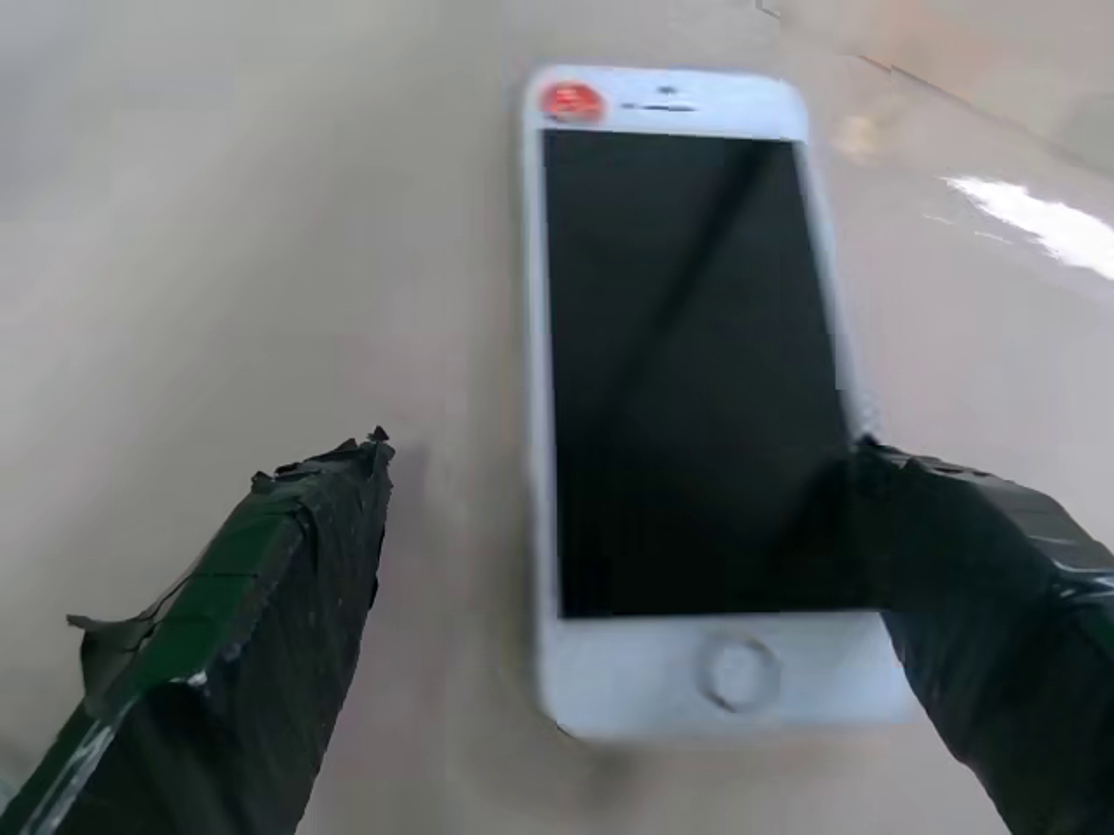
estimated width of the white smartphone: 5.5 cm.
